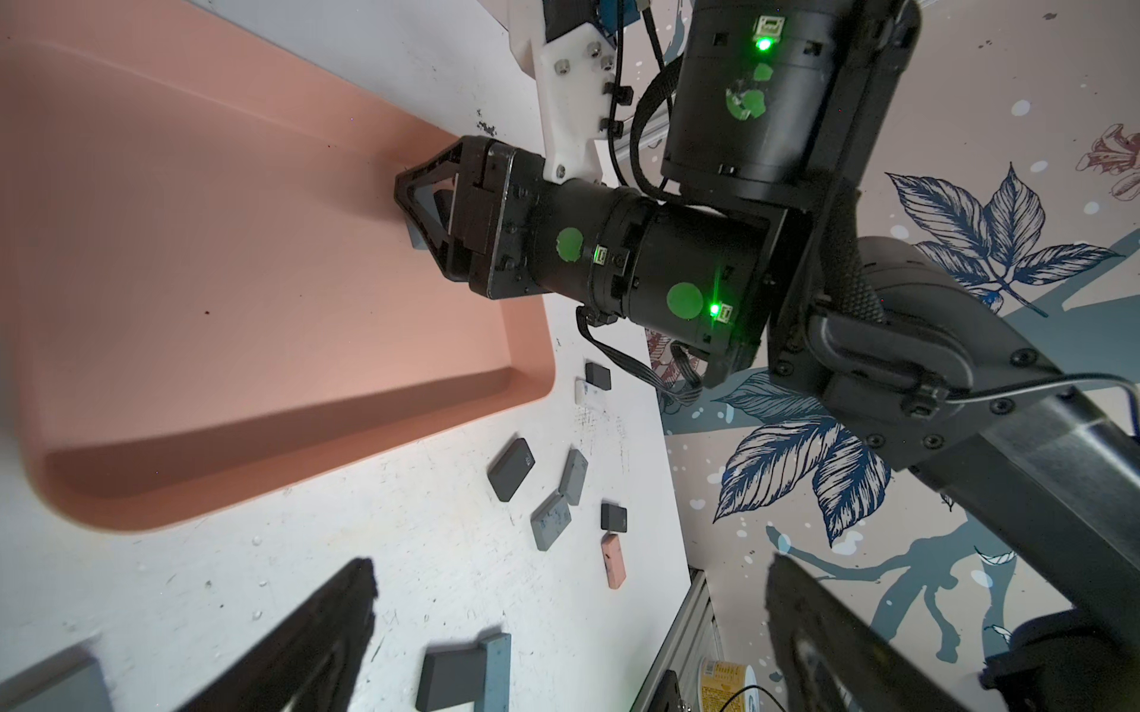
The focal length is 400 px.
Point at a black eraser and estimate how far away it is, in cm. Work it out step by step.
Position in the image: (508, 470)
Edges: (495, 490), (527, 444)
Span in pixels = √((527 - 495)² + (490 - 444)²) = 56 px
Physical span ≈ 4.4 cm
Distance from the camera = focal length · physical span / span in pixels = 400 · 4.4 / 56 = 31.4 cm
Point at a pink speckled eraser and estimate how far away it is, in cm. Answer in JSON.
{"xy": [611, 547], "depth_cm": 43.0}
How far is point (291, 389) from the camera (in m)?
0.20
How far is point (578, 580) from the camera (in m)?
0.38
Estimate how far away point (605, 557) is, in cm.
42.3
